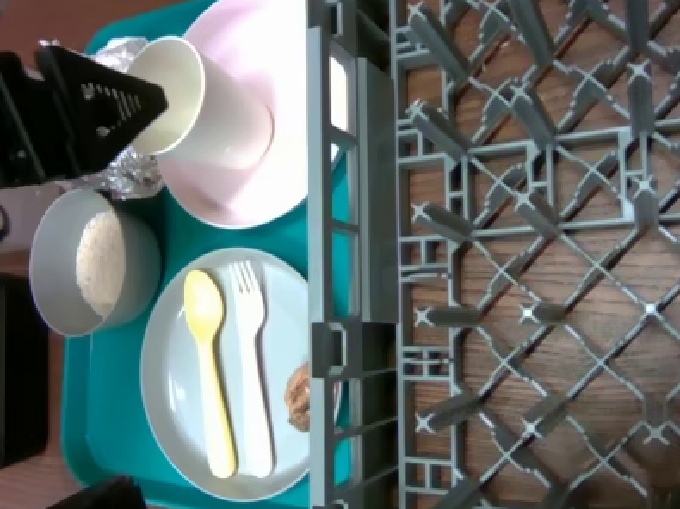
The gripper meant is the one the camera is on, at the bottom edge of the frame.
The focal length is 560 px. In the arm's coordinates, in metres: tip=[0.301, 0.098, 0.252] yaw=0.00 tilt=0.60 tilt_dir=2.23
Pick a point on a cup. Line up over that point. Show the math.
Cup: at (212, 129)
Going straight down, the gripper lands at: (573, 377)
Gap right in the image: about -0.219 m
Gap up in the image: about 0.158 m
Image right, in the arm's axes = (cos(yaw), sin(yaw)) = (cos(0.00), sin(0.00)) = (1.000, 0.000)
Image up, in the arm's axes = (-sin(yaw), cos(yaw)) = (0.000, 1.000)
Move = gap right * image right + gap up * image up = -0.219 * (1.000, 0.000) + 0.158 * (0.000, 1.000) = (-0.219, 0.158) m
New position = tip + move = (0.301, 0.098) + (-0.219, 0.158) = (0.082, 0.256) m
Length of the move = sqrt((-0.219)^2 + 0.158^2) = 0.270 m
Lined up already (within 0.02 m)? 0.270 >= 0.02, so no
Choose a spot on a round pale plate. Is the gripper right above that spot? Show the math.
Round pale plate: at (171, 392)
Going straight down, the gripper lands at: (573, 377)
Gap right in the image: about -0.316 m
Gap up in the image: about -0.026 m
Image right, in the arm's axes = (cos(yaw), sin(yaw)) = (cos(0.00), sin(0.00)) = (1.000, 0.000)
Image up, in the arm's axes = (-sin(yaw), cos(yaw)) = (0.000, 1.000)
Move = gap right * image right + gap up * image up = -0.316 * (1.000, 0.000) + (-0.026) * (0.000, 1.000) = (-0.316, -0.026) m
New position = tip + move = (0.301, 0.098) + (-0.316, -0.026) = (-0.015, 0.072) m
Length of the move = sqrt((-0.316)^2 + (-0.026)^2) = 0.317 m
Lined up (within 0.02 m)? 0.317 >= 0.02, so no
